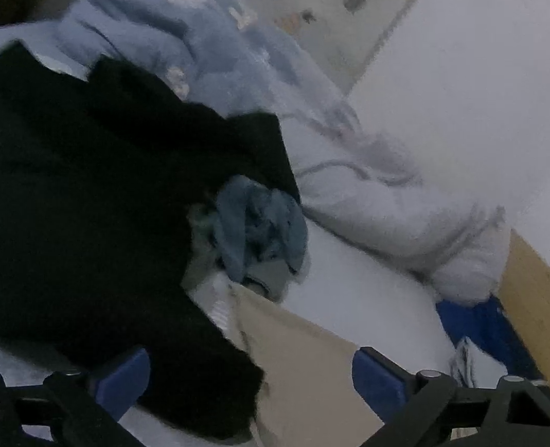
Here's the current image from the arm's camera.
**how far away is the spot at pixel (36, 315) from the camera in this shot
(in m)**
~0.182 m

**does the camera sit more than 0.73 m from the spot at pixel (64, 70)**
no

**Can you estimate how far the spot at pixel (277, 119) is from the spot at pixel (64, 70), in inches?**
~15.7 in

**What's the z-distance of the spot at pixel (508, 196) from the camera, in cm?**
~158.9 cm

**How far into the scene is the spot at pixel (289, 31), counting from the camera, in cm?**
~116.8 cm

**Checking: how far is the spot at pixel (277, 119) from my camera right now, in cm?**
~69.1 cm

